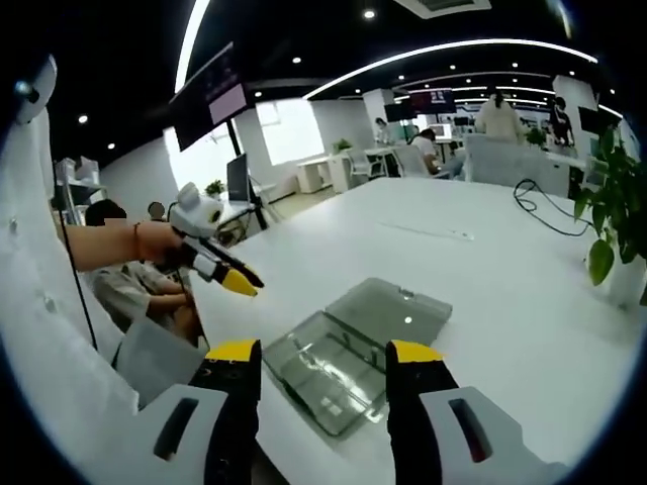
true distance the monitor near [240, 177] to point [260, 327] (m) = 0.8
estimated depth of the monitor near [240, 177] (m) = 0.9
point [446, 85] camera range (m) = 4.0
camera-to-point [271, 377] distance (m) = 0.3
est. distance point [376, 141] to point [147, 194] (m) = 5.2
